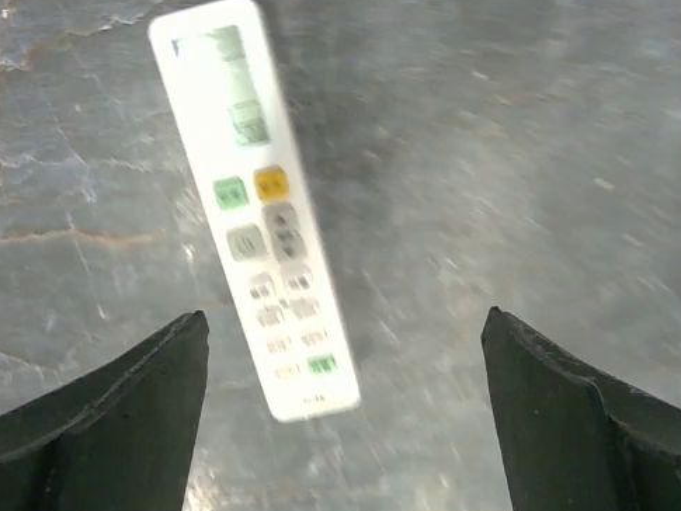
The remote at (211, 47) closer than 5 centimeters to the fingertips? Return JSON.
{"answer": false}
